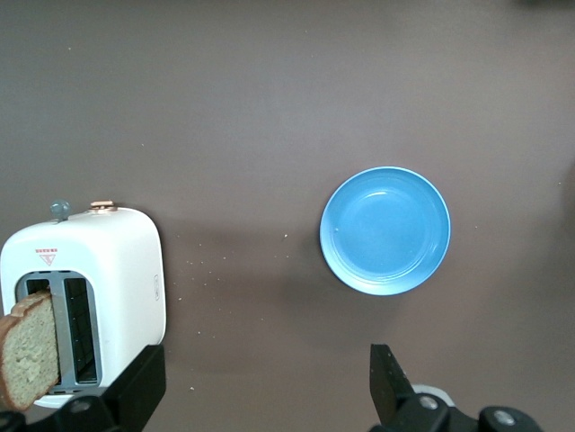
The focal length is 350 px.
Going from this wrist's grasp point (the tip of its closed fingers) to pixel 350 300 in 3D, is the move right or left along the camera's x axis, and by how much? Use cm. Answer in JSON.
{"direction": "right", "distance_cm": 10.8}

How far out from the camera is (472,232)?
55.6 cm

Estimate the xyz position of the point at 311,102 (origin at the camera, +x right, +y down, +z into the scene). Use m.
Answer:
(0.031, -0.177, 0.523)

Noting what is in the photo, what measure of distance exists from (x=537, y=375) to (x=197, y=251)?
614 mm

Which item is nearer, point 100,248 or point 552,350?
point 100,248

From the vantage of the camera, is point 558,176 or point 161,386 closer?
point 161,386

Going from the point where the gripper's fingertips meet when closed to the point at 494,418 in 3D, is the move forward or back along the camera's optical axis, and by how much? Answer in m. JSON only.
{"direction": "back", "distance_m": 0.070}

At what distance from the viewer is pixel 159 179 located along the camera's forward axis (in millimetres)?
534

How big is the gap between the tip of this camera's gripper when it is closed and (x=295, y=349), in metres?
0.441

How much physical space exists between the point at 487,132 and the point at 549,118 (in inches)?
3.86

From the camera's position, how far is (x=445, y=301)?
1.874ft

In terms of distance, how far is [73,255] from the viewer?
0.382 meters

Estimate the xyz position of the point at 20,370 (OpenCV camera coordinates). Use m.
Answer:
(-0.274, 0.153, 0.351)

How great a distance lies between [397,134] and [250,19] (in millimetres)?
277

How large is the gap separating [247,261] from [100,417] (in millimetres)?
456

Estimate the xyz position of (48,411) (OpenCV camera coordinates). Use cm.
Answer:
(-40.9, 32.3, 58.3)

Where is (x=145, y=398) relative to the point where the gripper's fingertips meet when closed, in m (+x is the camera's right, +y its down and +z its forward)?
(-0.044, 0.005, -0.034)

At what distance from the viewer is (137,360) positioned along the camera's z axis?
0.134m

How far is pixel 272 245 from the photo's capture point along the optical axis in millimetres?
552

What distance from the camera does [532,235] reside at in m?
0.559

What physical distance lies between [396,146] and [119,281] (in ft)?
1.404

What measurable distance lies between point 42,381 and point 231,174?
1.129 feet

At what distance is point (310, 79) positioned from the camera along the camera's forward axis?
51.9 cm

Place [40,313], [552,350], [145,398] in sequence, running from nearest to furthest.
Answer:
[145,398] → [40,313] → [552,350]

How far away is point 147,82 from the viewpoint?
0.515 metres

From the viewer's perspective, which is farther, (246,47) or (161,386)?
(246,47)

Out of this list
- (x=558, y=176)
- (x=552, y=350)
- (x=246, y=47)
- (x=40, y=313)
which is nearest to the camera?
(x=40, y=313)
